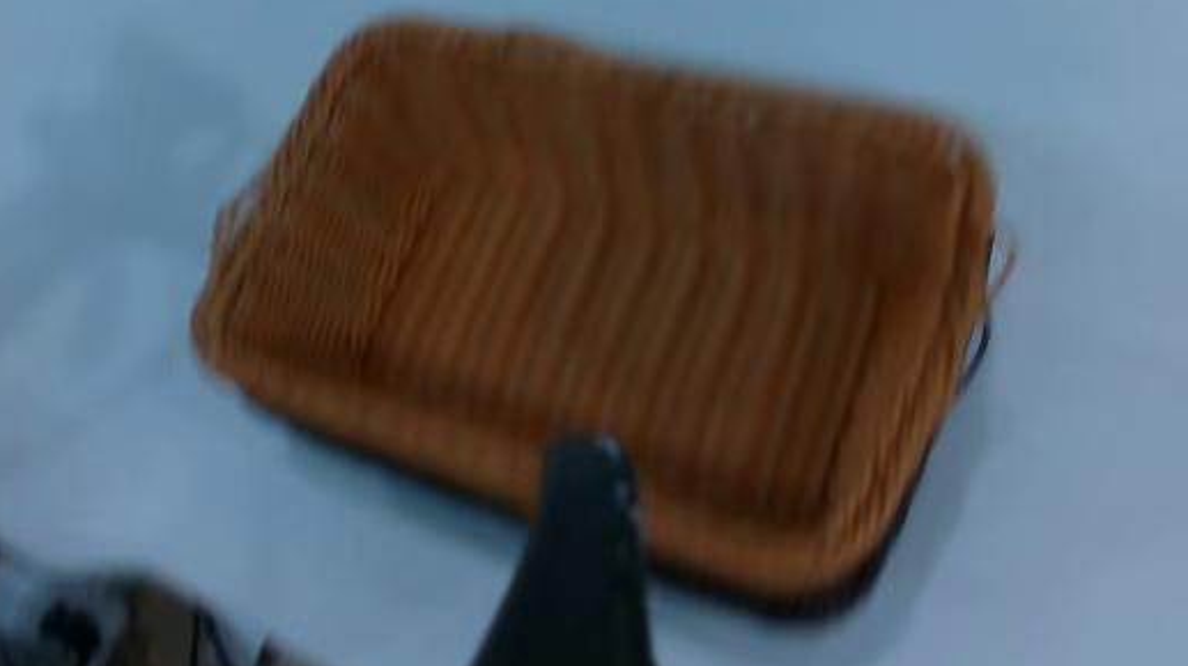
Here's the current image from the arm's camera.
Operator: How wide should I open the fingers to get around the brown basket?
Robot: About 19.6 cm
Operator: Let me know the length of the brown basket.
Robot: About 30.3 cm
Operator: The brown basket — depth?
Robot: About 68.1 cm
